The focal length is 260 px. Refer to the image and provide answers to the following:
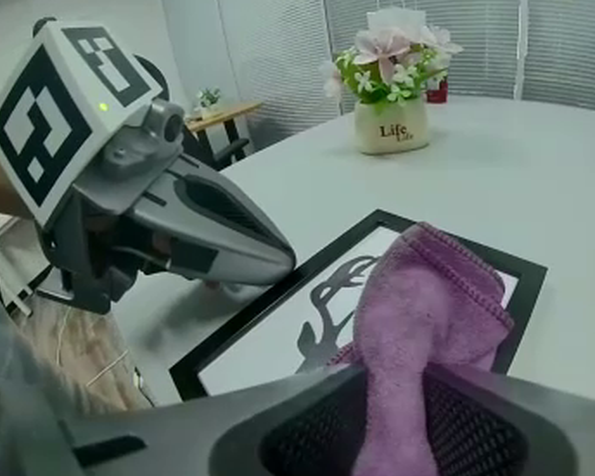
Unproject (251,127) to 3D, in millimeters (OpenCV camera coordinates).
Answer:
(-462, -1015, 2454)

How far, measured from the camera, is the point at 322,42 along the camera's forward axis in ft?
4.910

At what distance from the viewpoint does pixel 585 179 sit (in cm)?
18.4

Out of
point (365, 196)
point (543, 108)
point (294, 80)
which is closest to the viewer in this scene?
point (365, 196)

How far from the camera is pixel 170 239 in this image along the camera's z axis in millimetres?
157

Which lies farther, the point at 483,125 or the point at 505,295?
the point at 483,125

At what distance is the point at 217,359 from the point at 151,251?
74mm

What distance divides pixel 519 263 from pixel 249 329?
187 millimetres

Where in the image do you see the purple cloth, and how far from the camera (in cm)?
(426, 310), 10.4 cm

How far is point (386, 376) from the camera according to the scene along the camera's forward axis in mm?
97

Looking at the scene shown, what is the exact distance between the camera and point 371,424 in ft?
0.303

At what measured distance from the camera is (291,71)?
1.805m

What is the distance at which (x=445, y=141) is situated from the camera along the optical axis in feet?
1.228

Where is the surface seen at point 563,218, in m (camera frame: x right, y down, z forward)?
(0.233, -0.020, 0.154)

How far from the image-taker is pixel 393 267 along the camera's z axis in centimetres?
12.1

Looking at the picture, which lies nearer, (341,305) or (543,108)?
(341,305)

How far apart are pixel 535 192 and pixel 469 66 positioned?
1284 millimetres

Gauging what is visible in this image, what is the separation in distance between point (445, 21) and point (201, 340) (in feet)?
5.169
